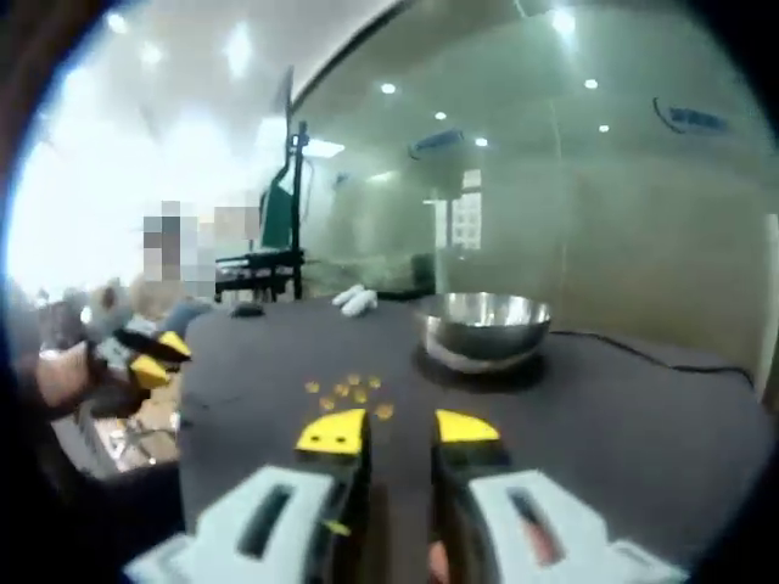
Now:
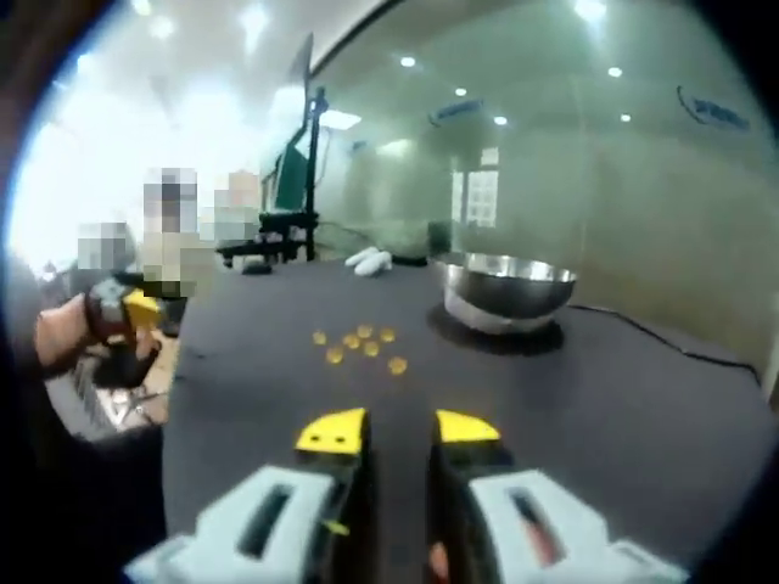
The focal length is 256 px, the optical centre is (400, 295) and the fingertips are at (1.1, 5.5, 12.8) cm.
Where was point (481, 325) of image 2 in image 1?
[462, 367]
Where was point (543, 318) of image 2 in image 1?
[520, 356]
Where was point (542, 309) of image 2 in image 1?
[518, 350]
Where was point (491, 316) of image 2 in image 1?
[470, 361]
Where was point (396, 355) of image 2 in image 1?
[382, 402]
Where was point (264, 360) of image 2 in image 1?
[263, 410]
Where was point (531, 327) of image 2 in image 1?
[510, 364]
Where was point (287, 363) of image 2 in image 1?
[285, 412]
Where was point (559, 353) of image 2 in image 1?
[542, 384]
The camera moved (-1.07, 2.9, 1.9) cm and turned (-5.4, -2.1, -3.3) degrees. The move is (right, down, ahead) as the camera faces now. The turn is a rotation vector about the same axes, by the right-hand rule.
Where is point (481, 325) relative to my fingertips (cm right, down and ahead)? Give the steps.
In image 1: (462, 367)
Lens distortion: too large to triangulate
Depth ~ 27.6 cm
Right of the camera ~ 9.0 cm
Down from the camera ~ 3.4 cm
Offset = (right, down, depth) - fingertips = (9.0, 3.4, 27.6) - (1.1, 5.5, 12.8) = (7.9, -2.1, 14.8) cm
Between the fingers? no
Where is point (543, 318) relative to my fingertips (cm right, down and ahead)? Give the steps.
In image 1: (520, 356)
Lens distortion: too large to triangulate
Depth ~ 25.1 cm
Right of the camera ~ 15.7 cm
Down from the camera ~ 2.5 cm
Offset = (right, down, depth) - fingertips = (15.7, 2.5, 25.1) - (1.1, 5.5, 12.8) = (14.6, -3.0, 12.3) cm
Between the fingers? no
